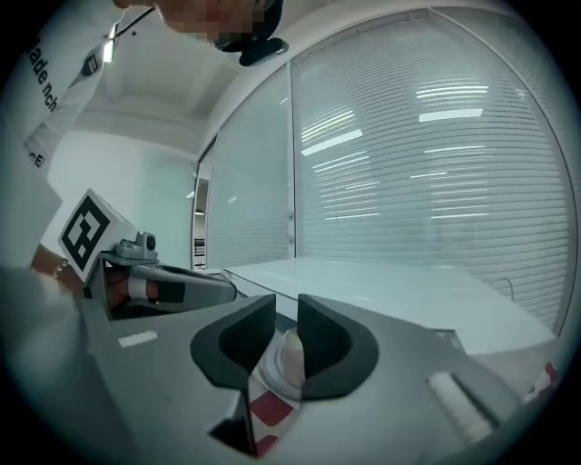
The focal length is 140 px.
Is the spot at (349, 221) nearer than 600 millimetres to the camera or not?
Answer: Yes
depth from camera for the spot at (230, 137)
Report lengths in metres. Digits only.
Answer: 1.249
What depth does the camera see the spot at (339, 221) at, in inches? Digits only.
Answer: 19.1
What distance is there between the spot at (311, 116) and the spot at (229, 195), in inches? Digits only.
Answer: 34.3
